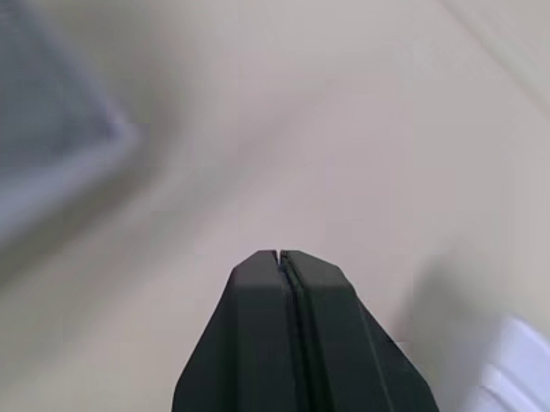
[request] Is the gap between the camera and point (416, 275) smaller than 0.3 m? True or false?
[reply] true
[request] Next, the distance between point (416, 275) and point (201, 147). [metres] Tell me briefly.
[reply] The direct distance between point (416, 275) and point (201, 147) works out to 0.082 m.
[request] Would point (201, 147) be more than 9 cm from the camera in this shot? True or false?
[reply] true
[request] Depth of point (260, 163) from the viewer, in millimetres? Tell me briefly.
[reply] The range from the camera to point (260, 163) is 169 mm.
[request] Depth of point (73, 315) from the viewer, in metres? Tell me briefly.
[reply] Along the camera's viewing axis, point (73, 315) is 0.125 m out.
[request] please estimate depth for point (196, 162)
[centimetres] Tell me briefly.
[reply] The camera is separated from point (196, 162) by 15.8 cm.
